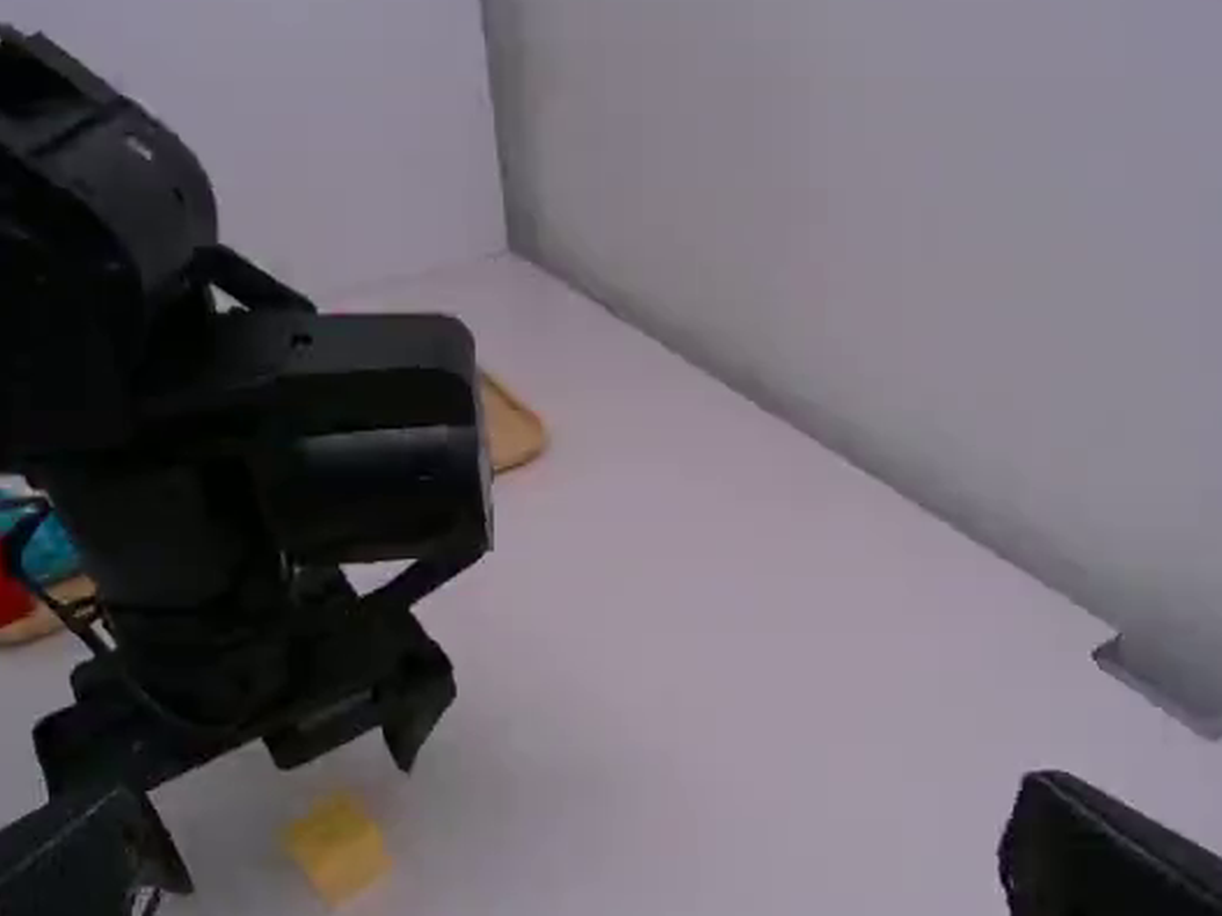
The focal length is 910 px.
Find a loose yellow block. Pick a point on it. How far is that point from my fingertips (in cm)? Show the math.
Where the fingertips would meet: at (577, 828), depth ≈ 9.5 cm
Loose yellow block: at (335, 845), depth ≈ 37.0 cm
Forward = object depth − fingertip depth = 37.0 − 9.5 = 27.5 cm
Right of the fingertips ≈ -9.7 cm
Down from the fingertips ≈ 10.8 cm
Straight-line distance = √(forward² + right² + down²) = √(27.5² + (-9.7)² + 10.8²) = 31.1 cm
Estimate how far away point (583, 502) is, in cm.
59.1
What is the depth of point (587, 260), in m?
0.886
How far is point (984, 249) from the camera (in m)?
0.496
